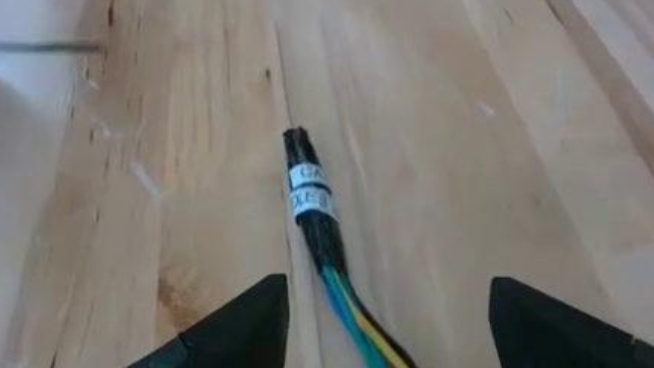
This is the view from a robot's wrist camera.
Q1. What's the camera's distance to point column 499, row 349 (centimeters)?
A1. 9.7 centimeters or so.

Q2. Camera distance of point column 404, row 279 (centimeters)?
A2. The depth is 15.3 centimeters.

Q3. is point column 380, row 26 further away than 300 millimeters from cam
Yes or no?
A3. No.

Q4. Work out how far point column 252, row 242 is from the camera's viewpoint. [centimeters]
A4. That's 17.1 centimeters.

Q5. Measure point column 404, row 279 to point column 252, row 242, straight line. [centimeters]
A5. Around 5.4 centimeters, point to point.

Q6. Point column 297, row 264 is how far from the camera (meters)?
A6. Its depth is about 0.162 meters.

